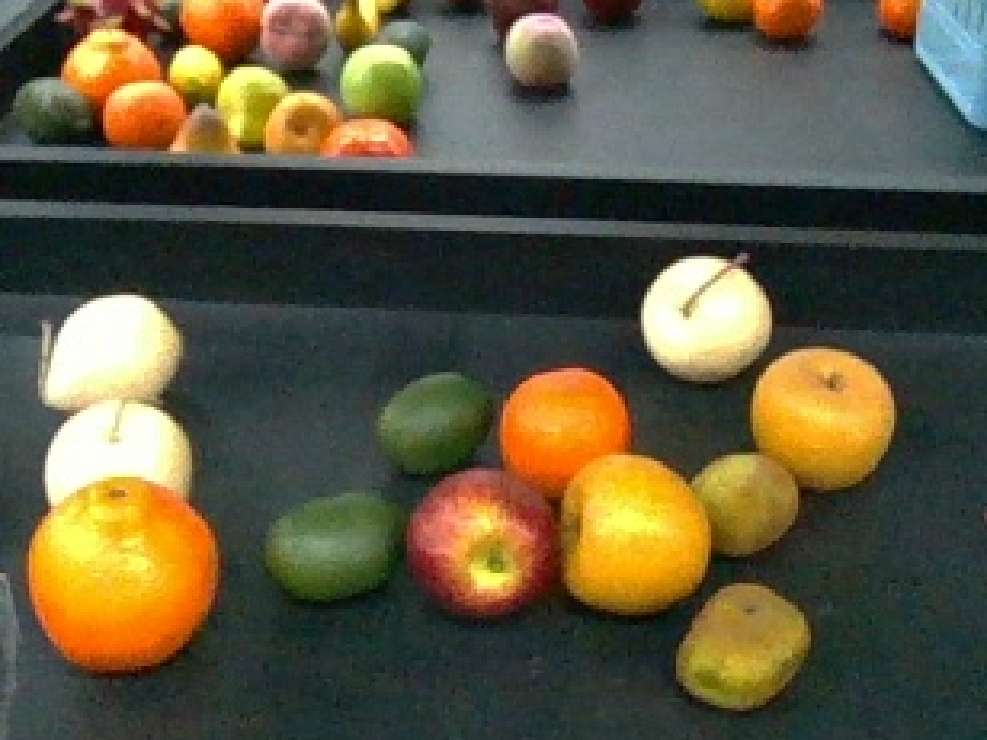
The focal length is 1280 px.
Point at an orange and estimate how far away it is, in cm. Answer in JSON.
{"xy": [123, 559], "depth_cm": 62.2}
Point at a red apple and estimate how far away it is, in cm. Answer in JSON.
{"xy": [482, 530], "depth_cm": 66.2}
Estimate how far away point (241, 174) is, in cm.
104.2
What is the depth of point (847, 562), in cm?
72.9
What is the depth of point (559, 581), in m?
0.709
